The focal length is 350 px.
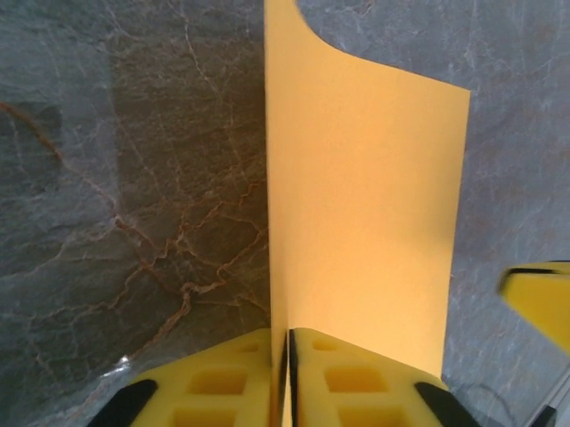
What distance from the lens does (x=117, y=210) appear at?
0.287 ft

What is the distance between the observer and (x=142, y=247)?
93 mm

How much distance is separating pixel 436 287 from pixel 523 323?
0.197 m

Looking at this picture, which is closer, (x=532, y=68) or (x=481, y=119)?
(x=481, y=119)

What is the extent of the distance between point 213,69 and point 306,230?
61 millimetres

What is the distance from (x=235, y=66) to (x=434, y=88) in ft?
0.371

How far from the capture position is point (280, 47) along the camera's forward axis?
11.0 cm

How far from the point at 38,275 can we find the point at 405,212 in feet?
0.482

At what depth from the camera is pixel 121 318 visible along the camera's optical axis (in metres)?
0.092

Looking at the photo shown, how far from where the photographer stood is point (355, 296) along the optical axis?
0.499 feet

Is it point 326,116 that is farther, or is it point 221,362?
point 326,116

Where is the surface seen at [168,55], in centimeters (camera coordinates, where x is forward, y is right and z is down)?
(8.9, -2.9, -4.1)

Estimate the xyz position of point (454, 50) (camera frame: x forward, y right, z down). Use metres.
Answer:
(0.177, 0.089, -0.084)

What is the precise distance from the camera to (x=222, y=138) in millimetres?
103

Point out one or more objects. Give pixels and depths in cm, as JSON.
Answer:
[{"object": "sheet", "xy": [365, 205], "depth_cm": 14.7}]

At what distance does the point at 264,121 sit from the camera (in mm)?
111

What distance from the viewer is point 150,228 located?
0.093m

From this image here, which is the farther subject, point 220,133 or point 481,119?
point 481,119
